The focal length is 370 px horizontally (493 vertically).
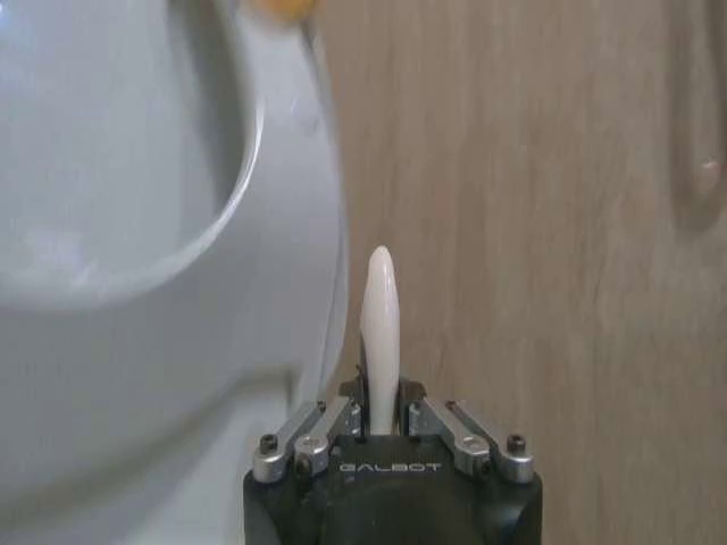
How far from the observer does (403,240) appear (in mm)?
526

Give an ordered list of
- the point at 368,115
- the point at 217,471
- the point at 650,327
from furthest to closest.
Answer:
the point at 368,115, the point at 650,327, the point at 217,471

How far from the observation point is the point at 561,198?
42.8 centimetres

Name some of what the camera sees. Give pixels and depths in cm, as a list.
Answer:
- toilet brush handle [381,328]: 17.6 cm

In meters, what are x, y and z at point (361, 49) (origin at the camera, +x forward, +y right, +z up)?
(0.579, -0.004, 0.270)

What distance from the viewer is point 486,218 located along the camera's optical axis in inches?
18.51

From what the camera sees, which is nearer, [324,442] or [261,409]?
[324,442]

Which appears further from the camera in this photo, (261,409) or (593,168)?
(593,168)

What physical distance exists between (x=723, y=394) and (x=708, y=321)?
0.171 ft

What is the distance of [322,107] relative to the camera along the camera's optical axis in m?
0.32

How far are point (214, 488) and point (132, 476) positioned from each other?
0.05 metres

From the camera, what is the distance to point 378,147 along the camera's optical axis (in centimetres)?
55.5

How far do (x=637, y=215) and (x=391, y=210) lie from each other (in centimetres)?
29.5

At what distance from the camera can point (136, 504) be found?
0.596ft

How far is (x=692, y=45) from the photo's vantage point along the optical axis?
37.5cm

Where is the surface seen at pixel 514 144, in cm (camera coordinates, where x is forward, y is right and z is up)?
(45.9, 18.7, 12.5)

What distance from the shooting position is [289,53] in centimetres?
29.3

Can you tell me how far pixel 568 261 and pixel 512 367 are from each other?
112 mm
